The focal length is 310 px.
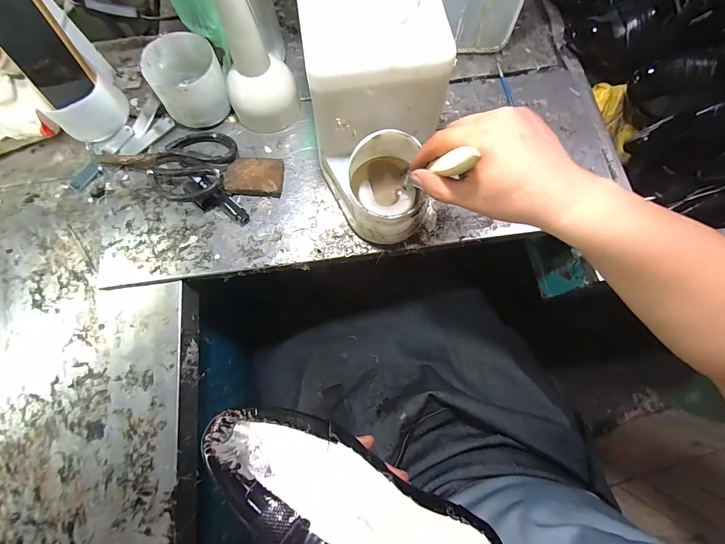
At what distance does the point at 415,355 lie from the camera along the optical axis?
525 millimetres

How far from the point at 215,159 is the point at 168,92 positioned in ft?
0.293

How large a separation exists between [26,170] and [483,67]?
0.661m

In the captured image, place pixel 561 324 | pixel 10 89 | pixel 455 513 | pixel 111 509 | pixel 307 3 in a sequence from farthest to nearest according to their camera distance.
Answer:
pixel 561 324, pixel 10 89, pixel 111 509, pixel 307 3, pixel 455 513

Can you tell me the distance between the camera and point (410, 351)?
1.741 ft

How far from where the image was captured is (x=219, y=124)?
43.3 centimetres

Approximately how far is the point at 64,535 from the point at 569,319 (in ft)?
4.065

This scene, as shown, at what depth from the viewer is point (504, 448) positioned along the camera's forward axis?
0.414 meters

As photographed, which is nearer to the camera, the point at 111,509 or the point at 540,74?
the point at 111,509

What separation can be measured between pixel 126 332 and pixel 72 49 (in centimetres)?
33.6

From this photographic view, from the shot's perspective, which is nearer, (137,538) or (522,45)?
(137,538)

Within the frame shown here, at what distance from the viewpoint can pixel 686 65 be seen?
1.433 ft

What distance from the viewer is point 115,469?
0.326 metres

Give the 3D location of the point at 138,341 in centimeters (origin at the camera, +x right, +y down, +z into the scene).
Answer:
(-26.0, 8.1, 36.3)

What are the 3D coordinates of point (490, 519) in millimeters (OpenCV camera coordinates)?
(122, 236, 298)

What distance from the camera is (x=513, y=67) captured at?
461 mm

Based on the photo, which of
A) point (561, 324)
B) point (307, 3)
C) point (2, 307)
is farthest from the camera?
point (561, 324)

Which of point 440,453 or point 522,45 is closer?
point 440,453

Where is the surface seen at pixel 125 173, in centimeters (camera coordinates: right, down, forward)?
(-31.4, -13.1, 41.5)

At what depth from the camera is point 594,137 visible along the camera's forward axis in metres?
0.427

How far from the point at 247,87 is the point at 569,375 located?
120.8 cm

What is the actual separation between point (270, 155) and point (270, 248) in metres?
0.131

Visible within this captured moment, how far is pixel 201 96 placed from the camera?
38.5 centimetres
